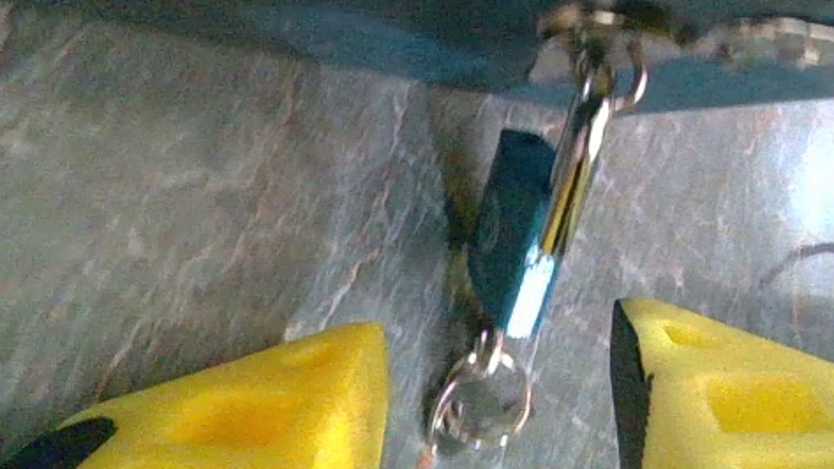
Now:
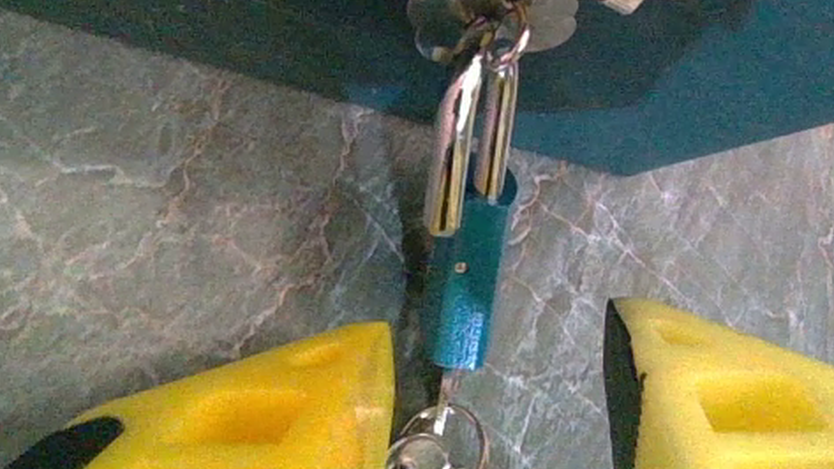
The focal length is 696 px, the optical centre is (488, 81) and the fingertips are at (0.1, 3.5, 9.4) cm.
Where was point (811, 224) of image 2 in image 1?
[739, 139]
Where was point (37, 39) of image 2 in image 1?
[122, 49]
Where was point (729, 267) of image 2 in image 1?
[680, 186]
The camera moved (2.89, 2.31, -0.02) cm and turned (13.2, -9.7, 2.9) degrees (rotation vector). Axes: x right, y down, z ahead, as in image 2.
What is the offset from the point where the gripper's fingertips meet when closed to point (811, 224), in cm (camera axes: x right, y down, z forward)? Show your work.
Match in image 1: (739, 139)
Lens distortion: small
Corrected for the turn = (739, 139) rotated by (-13.2, 9.7, -2.9) degrees = (906, 301)
Shift in x = 906 - 811 = 95 px
Pixels from centre = 906 - 488 = 418 px
Depth = (focal length * move right - pixels from centre * move ahead) / shift = (696 * 2.89 - 418 * (-0.02)) / 95 = (2011.44 - (-8.36)) / 95 = 2019.8 / 95 = 21.3 cm
Right of the camera = (x - centre x) * depth / focal length = (811 - 488) * 21.3 / 696 = 9.9 cm
Down from the camera = (y - centre y) * depth / focal length = (224 - 81) * 21.3 / 696 = 4.4 cm
Offset = (right, down, depth) - fingertips = (9.9, 4.4, 21.3) - (0.1, 3.5, 9.4) = (9.8, 0.9, 11.9) cm
Between the fingers? no
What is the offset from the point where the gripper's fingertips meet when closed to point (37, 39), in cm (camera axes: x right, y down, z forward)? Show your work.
Match in image 1: (122, 49)
Lens distortion: small
Corrected for the turn = (122, 49) rotated by (-13.2, 9.7, -2.9) degrees = (259, 223)
Shift in x = 259 - 37 = 222 px
Pixels from centre = 259 - 488 = -229 px
Depth = (focal length * move right - pixels from centre * move ahead) / shift = (696 * 2.89 - (-229) * (-0.02)) / 222 = (2011.44 - 4.58) / 222 = 2006.86 / 222 = 9.0 cm
Right of the camera = (x - centre x) * depth / focal length = (37 - 488) * 9.0 / 696 = -5.8 cm
Down from the camera = (y - centre y) * depth / focal length = (39 - 81) * 9.0 / 696 = -0.5 cm
Offset = (right, down, depth) - fingertips = (-5.8, -0.5, 9.0) - (0.1, 3.5, 9.4) = (-5.9, -4.0, -0.4) cm
Between the fingers? no
